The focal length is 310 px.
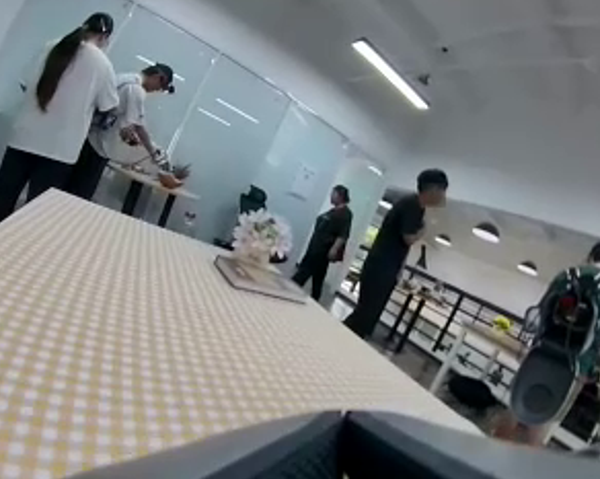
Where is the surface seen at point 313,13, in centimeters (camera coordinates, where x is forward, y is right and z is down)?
(365.1, 11.7, -302.2)

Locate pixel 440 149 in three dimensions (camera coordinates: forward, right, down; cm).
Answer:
(440.5, 214.8, -142.7)

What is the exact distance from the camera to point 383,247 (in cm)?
239.8

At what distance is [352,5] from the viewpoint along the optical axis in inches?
128.36

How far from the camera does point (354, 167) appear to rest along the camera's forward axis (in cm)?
466.8

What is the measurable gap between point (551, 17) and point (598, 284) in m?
2.61

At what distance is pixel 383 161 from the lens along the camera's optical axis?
4.88m

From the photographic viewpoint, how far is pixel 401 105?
471.4 centimetres

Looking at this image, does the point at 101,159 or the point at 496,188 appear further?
the point at 496,188

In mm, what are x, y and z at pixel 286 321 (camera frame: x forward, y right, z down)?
(678, -32, 184)

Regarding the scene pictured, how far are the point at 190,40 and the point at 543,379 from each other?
4.40 metres

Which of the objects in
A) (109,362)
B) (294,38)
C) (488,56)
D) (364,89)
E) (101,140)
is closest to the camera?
(109,362)

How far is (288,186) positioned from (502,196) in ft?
9.14

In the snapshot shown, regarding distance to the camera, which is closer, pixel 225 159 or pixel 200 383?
pixel 200 383

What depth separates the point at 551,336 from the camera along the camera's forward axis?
1.34m

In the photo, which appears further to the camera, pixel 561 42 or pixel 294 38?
pixel 294 38

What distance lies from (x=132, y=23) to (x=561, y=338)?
15.068 feet

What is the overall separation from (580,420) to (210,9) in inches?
241.35

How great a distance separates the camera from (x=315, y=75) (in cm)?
395.6

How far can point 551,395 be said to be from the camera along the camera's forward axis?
48.09 inches

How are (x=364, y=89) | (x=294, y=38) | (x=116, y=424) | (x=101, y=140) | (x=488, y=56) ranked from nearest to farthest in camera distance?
(x=116, y=424), (x=101, y=140), (x=488, y=56), (x=294, y=38), (x=364, y=89)

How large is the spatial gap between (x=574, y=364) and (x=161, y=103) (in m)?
4.21

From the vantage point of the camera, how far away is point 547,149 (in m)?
3.02
